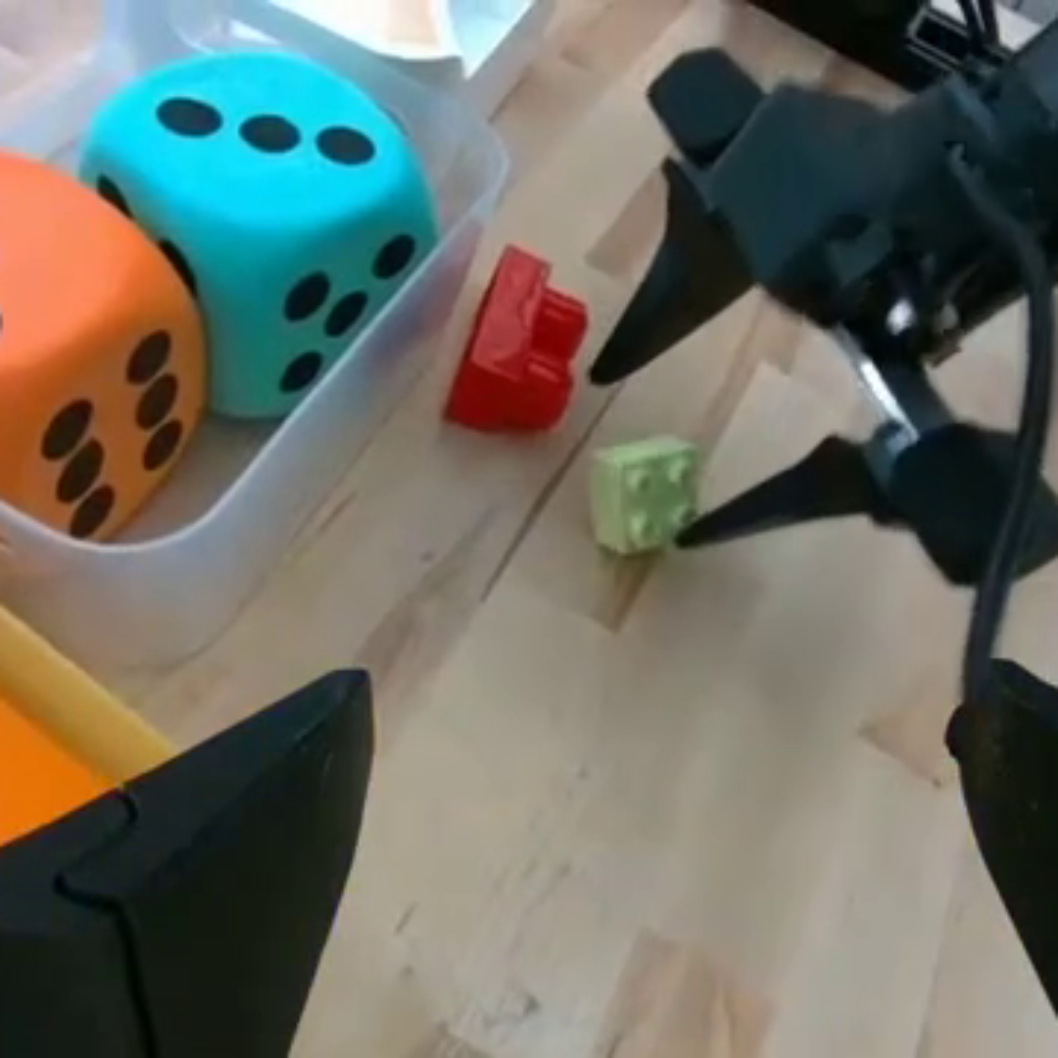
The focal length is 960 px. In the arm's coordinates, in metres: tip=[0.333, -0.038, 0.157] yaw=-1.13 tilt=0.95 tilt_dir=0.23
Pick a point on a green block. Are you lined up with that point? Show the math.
Green block: pixel (648, 468)
Going straight down, the gripper lands at: (429, 954)
Error right in the image: about 0.059 m
Error up in the image: about 0.153 m
Image right, in the arm's axes = (cos(yaw), sin(yaw)) = (cos(-1.13), sin(-1.13)) = (0.427, -0.904)
Image up, in the arm's axes = (-sin(yaw), cos(yaw)) = (0.904, 0.427)
Move = error right * image right + error up * image up = 0.059 * (0.427, -0.904) + 0.153 * (0.904, 0.427) = (0.164, 0.012) m
Target = tip + move = (0.333, -0.038) + (0.164, 0.012) = (0.497, -0.026) m
Distance to move = sqrt(0.164^2 + 0.012^2) = 0.164 m
Lined up (within 0.02 m)? 0.164 >= 0.02, so no
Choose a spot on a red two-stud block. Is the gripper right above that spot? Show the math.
Red two-stud block: pixel (512, 392)
Going straight down, the gripper lands at: (429, 954)
Error right in the image: about 0.011 m
Error up in the image: about 0.178 m
Image right, in the arm's axes = (cos(yaw), sin(yaw)) = (cos(-1.13), sin(-1.13)) = (0.427, -0.904)
Image up, in the arm's axes = (-sin(yaw), cos(yaw)) = (0.904, 0.427)
Move = error right * image right + error up * image up = 0.011 * (0.427, -0.904) + 0.178 * (0.904, 0.427) = (0.166, 0.066) m
Target = tip + move = (0.333, -0.038) + (0.166, 0.066) = (0.499, 0.028) m
Distance to move = sqrt(0.166^2 + 0.066^2) = 0.179 m
Lined up (within 0.02 m)? 0.179 >= 0.02, so no
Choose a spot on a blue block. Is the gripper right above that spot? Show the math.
Blue block: pixel (251, 157)
Going straight down, the gripper lands at: (429, 954)
Error right in the image: about -0.079 m
Error up in the image: about 0.190 m
Image right, in the arm's axes = (cos(yaw), sin(yaw)) = (cos(-1.13), sin(-1.13)) = (0.427, -0.904)
Image up, in the arm's axes = (-sin(yaw), cos(yaw)) = (0.904, 0.427)
Move = error right * image right + error up * image up = -0.079 * (0.427, -0.904) + 0.190 * (0.904, 0.427) = (0.138, 0.153) m
Target = tip + move = (0.333, -0.038) + (0.138, 0.153) = (0.471, 0.115) m
Distance to move = sqrt(0.138^2 + 0.153^2) = 0.206 m
Lined up (within 0.02 m)? 0.206 >= 0.02, so no
